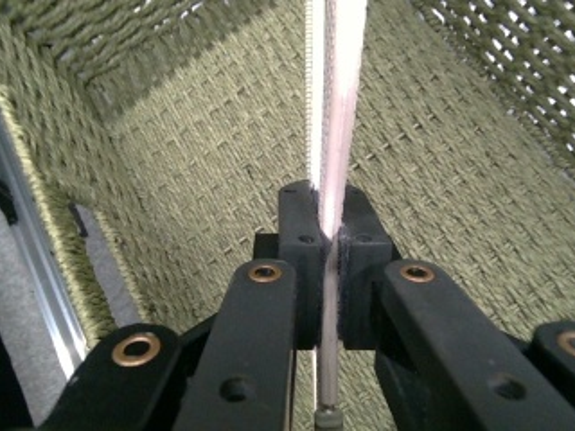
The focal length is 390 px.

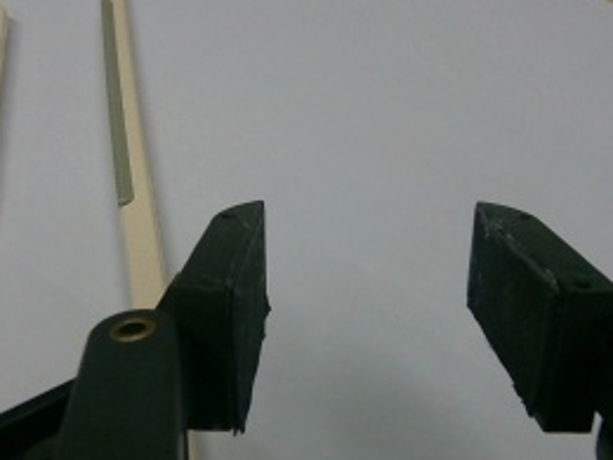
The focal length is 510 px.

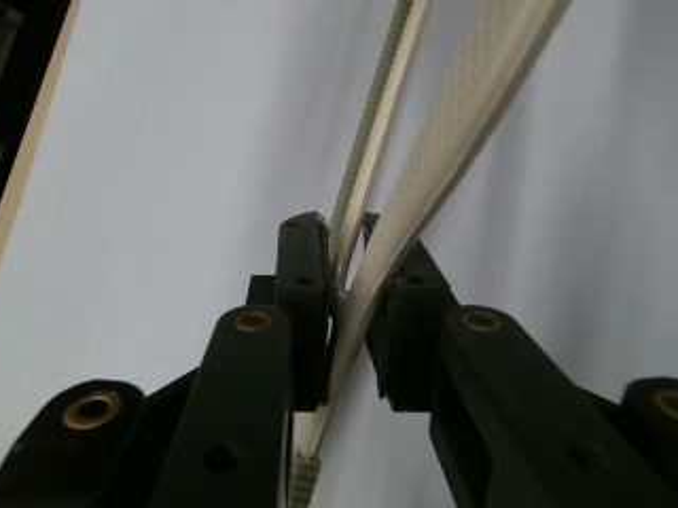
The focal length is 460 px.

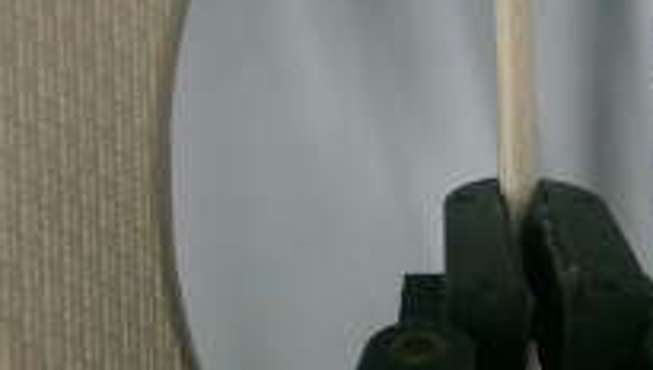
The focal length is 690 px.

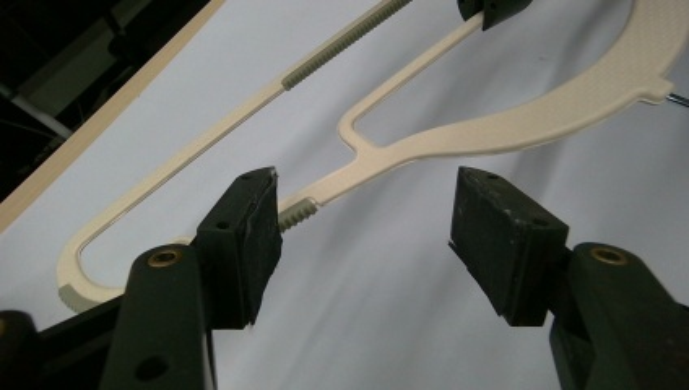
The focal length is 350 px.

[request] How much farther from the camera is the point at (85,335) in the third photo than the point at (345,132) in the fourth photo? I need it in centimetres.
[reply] 8.2 cm
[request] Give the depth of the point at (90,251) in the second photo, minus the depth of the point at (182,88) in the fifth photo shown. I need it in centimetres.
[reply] -17.7 cm
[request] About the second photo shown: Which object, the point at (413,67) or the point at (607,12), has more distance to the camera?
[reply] the point at (607,12)
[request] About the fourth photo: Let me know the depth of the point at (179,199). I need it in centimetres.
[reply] 20.3 cm
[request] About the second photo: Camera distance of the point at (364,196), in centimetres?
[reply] 21.6 cm
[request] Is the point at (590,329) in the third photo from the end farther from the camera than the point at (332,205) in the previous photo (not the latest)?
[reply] no
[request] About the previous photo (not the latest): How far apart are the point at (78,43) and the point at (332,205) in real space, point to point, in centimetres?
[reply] 10.7 cm
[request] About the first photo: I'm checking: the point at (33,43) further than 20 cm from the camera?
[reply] yes
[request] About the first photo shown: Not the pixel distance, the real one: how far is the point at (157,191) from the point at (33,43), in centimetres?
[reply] 12.7 cm
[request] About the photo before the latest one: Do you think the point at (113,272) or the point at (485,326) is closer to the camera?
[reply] the point at (485,326)
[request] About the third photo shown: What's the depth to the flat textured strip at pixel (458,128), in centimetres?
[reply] 6.4 cm
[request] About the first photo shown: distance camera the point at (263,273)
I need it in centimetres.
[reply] 7.9 cm
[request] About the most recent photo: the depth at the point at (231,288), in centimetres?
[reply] 7.8 cm
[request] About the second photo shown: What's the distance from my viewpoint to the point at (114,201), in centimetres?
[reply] 20.1 cm
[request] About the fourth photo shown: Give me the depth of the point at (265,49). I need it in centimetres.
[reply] 19.1 cm
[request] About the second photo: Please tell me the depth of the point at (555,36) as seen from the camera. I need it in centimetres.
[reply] 32.6 cm
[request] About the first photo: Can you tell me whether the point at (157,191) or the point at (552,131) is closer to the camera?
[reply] the point at (552,131)
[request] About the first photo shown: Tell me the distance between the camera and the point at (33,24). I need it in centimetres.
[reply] 26.1 cm
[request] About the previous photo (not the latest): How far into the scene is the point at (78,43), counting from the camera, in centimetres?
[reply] 8.9 cm
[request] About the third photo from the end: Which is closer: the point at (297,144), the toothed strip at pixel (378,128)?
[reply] the toothed strip at pixel (378,128)
